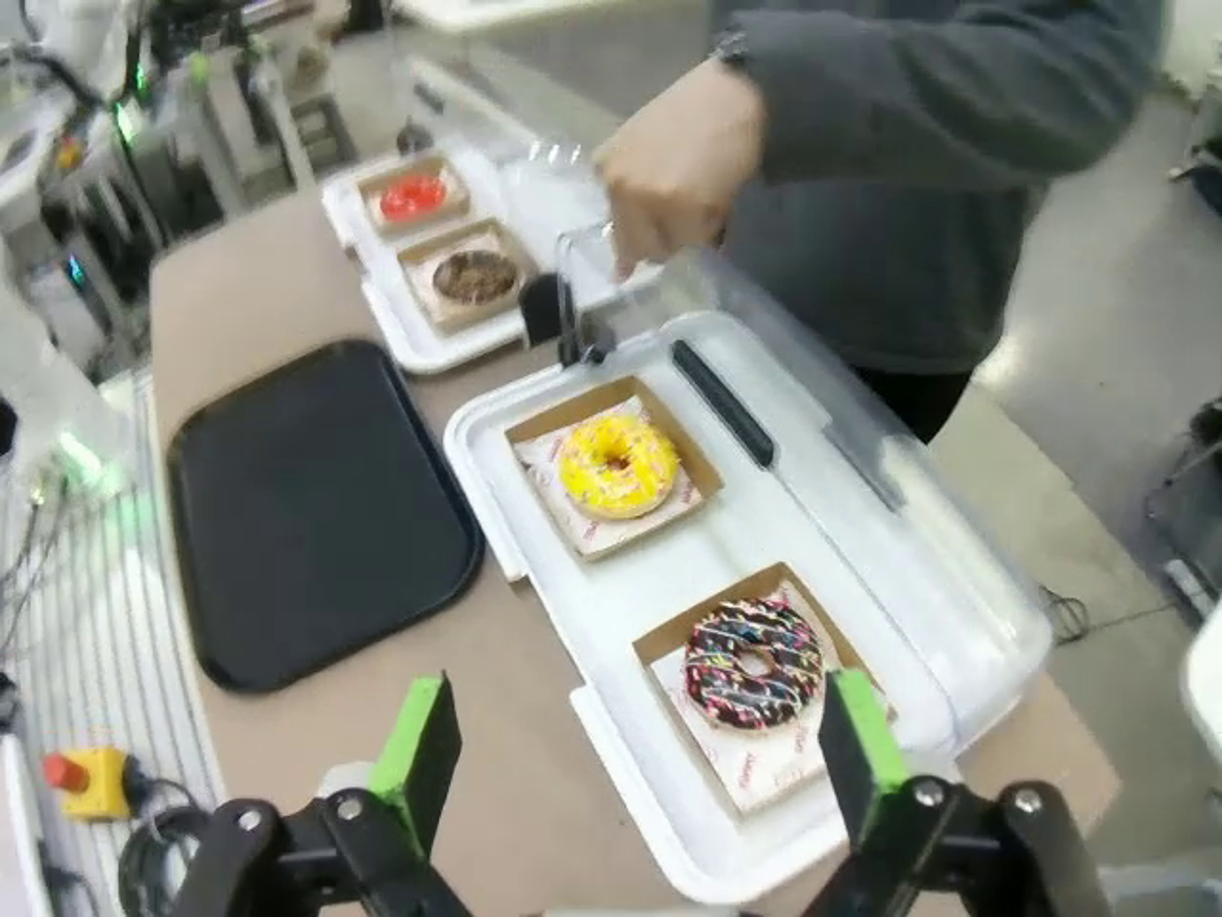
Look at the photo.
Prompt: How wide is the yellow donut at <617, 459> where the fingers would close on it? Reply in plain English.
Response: Around 3.6 inches across.

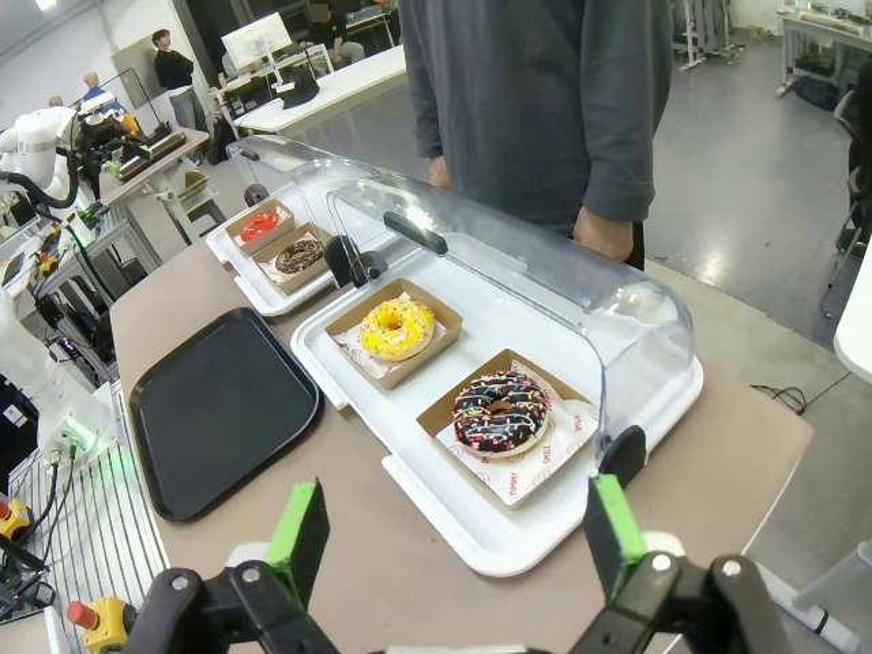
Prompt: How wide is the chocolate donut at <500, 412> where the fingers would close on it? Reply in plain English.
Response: Around 3.5 inches across.

